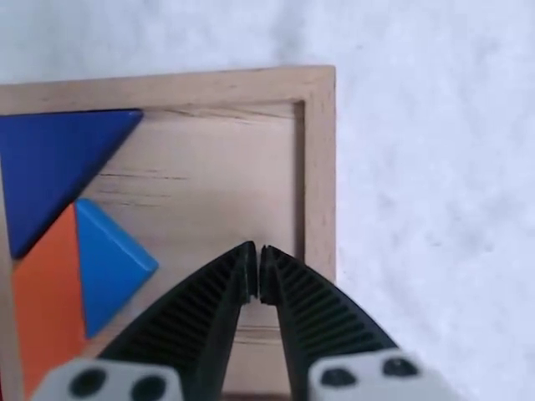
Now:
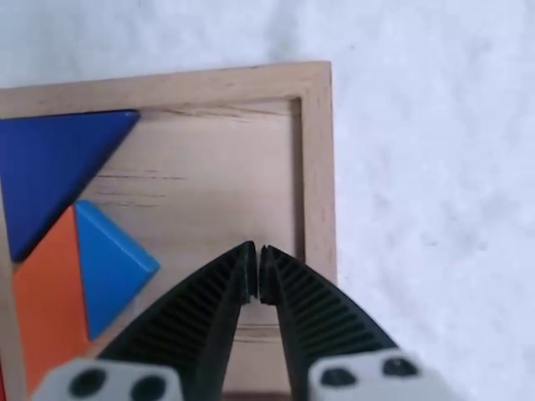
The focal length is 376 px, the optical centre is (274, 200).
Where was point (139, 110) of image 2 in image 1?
[142, 110]
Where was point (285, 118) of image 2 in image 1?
[288, 120]
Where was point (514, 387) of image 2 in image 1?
[516, 387]
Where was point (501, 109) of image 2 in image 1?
[507, 110]
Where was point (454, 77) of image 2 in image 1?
[460, 77]
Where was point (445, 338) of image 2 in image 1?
[448, 338]
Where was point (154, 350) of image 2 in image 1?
on the gripper
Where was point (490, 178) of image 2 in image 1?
[495, 179]
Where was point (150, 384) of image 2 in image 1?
on the gripper
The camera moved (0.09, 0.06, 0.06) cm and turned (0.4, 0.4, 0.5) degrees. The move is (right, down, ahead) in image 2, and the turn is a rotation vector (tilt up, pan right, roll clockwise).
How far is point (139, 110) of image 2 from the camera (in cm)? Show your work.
Match in image 1: (142, 110)
Lens distortion: small
Without the rotation = (142, 110) rotated by (-0.4, -0.4, -0.5) degrees = (138, 114)
Parallax in y = 114 - 110 = 4 px, too small to triangulate
Depth by eye ≈ 13.2 cm
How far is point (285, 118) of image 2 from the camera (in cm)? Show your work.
Match in image 1: (288, 120)
Lens distortion: small
Without the rotation = (288, 120) rotated by (-0.4, -0.4, -0.5) degrees = (285, 123)
Parallax in y = 123 - 118 = 5 px, too small to triangulate
Depth by eye ≈ 12.8 cm
